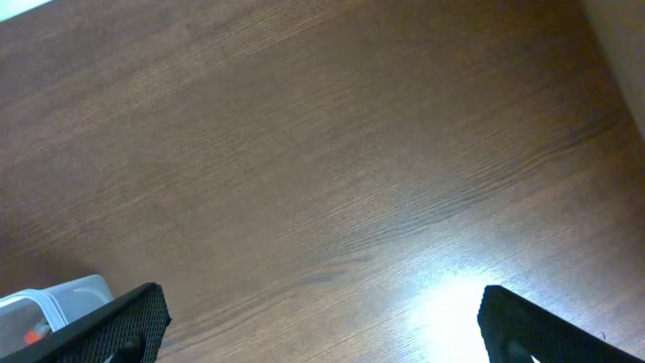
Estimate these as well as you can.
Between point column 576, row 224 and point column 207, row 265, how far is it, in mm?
Approximately 448mm.

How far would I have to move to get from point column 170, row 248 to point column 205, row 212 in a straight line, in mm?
Approximately 56mm.

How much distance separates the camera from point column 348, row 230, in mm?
Approximately 381mm.

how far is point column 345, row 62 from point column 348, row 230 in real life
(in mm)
Approximately 198mm.

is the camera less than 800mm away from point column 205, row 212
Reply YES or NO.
YES.

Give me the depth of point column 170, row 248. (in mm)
Approximately 368mm.

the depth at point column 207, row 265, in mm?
Approximately 370mm.

